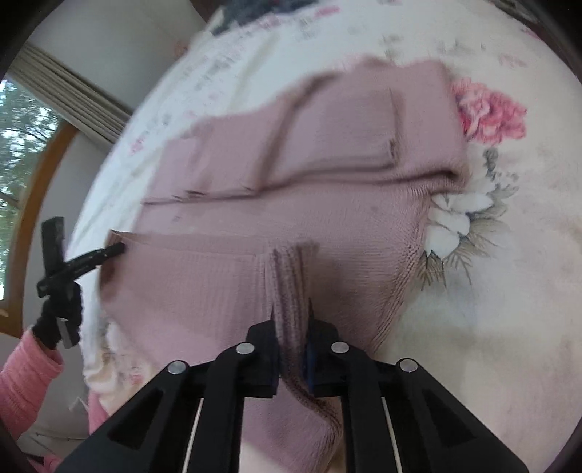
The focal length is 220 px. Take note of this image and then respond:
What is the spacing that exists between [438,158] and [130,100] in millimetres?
1793

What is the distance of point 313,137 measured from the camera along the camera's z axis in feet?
0.641

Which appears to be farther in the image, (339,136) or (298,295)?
(339,136)

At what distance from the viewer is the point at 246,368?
0.072 meters

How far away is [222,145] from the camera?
273mm

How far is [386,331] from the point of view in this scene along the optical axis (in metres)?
0.114

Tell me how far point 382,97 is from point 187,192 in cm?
26.6

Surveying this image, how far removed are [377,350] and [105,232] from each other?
638mm

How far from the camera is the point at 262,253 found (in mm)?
180

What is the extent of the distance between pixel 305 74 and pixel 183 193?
0.254 m

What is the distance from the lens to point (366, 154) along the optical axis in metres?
0.158

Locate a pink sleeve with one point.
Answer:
(22, 368)

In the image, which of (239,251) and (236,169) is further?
(236,169)

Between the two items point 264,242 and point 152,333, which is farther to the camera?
point 152,333

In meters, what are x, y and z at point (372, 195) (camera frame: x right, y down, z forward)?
(0.058, -0.037, 0.148)

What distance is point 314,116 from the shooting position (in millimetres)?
203

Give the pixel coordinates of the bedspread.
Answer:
[509,291]

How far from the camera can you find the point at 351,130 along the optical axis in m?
0.173

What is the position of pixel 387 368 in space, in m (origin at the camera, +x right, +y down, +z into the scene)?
(0.037, 0.045, 0.070)
